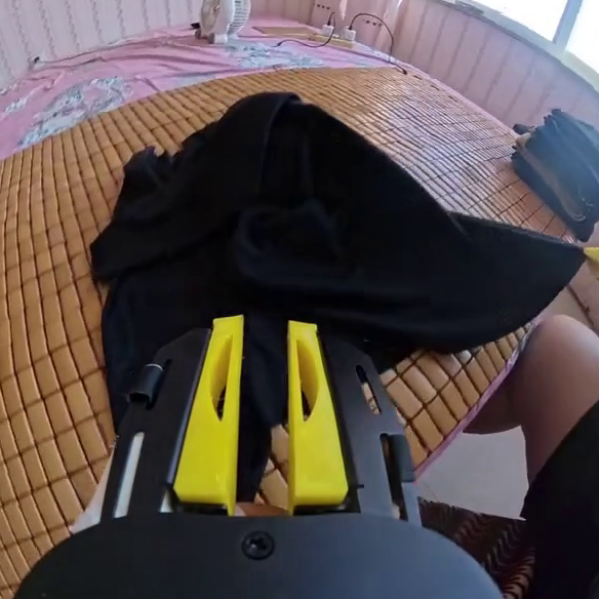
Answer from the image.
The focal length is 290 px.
the point at (137, 150) distance to camera	419 millimetres
distance from camera to the point at (451, 101)	820 millimetres
the point at (429, 140) behind the point at (436, 370) (depth)	292 millimetres
greater camera distance (the point at (305, 565), the point at (415, 435))	The point at (415, 435)
